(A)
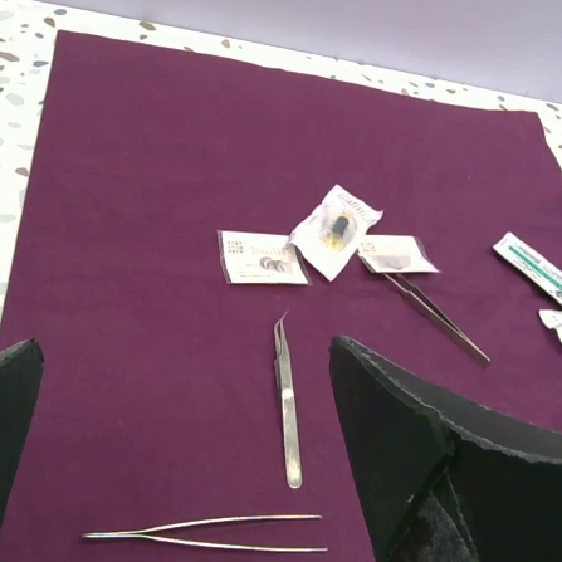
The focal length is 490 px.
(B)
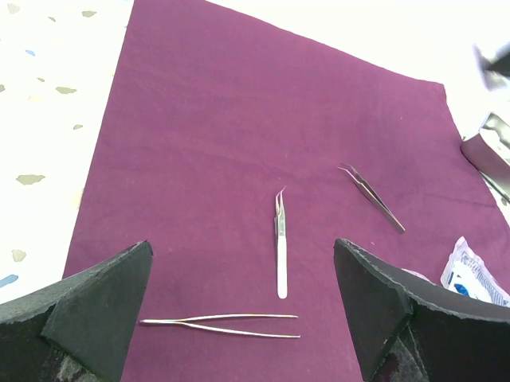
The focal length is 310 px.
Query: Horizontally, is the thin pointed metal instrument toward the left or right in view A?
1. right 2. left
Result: 2. left
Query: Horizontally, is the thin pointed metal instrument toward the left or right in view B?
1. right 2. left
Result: 1. right
